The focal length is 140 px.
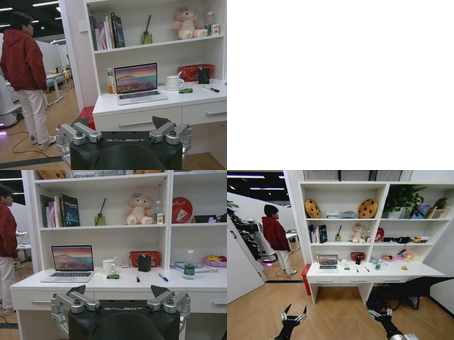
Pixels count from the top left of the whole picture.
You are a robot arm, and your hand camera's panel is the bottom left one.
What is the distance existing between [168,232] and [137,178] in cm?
44.4

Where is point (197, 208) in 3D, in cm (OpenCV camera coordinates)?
(73.9, -41.5, 118.3)

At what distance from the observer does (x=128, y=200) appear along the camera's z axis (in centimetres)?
121.8

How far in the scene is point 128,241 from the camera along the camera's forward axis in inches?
50.39

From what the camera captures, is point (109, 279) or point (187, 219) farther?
point (187, 219)

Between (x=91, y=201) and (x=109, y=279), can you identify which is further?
(x=91, y=201)

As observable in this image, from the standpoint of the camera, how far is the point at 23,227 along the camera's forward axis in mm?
5328

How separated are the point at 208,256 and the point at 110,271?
0.83 metres

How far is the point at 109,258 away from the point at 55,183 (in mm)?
757

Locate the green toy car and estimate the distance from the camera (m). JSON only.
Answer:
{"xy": [113, 276], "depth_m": 0.889}

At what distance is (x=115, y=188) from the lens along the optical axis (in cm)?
119.3

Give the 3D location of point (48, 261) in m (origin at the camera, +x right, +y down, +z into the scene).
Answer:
(-0.549, 0.042, 1.205)

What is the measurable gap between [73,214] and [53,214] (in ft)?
0.53

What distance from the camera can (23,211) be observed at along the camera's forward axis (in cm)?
518.5

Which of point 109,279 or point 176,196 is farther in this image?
point 176,196

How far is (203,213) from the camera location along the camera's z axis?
118.7cm

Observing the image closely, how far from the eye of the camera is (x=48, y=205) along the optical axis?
1.11 m

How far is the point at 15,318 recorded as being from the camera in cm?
166.4

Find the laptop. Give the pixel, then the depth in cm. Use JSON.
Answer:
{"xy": [71, 262], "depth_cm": 102.4}
